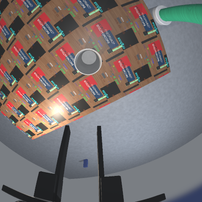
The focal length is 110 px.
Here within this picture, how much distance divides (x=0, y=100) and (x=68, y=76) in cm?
52.8

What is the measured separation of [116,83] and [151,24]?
307 mm

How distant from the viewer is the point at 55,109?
53.0cm

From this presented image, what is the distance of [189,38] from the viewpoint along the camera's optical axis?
3.413 feet

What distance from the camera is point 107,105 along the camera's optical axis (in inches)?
66.62

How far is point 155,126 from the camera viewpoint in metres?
2.108

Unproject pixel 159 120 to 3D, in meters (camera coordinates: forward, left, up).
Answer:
(2.015, -1.273, -0.419)

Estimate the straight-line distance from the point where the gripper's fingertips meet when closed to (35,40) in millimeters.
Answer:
428

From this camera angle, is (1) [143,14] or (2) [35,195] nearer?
(2) [35,195]

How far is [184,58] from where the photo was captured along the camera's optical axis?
1246 millimetres

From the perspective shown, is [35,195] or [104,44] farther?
[104,44]

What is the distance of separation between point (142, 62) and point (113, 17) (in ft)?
0.725

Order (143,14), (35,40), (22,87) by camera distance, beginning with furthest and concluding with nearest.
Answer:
(22,87), (35,40), (143,14)

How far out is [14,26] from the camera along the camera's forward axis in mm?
261

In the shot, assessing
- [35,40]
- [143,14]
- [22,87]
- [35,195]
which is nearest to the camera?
[35,195]

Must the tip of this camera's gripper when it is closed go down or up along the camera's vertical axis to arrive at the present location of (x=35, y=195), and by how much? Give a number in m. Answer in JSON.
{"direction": "down", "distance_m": 0.033}

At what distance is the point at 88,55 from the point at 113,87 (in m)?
0.182

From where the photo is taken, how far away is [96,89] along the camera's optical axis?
1.563 feet

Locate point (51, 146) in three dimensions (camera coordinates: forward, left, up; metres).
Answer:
(2.401, 1.298, -1.218)

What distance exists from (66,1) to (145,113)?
6.448 ft

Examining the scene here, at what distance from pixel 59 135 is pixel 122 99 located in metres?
1.539

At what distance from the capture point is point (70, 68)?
0.411 metres

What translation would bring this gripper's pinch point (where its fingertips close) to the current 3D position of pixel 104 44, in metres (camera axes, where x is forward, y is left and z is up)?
(0.256, -0.035, 0.245)

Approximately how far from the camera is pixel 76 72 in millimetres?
422

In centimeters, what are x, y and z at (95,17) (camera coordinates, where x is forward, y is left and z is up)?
(30.0, 1.6, 30.4)

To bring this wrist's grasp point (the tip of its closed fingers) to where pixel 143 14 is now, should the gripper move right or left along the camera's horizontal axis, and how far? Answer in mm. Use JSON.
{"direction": "right", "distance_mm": 191}

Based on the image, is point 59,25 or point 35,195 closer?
point 35,195
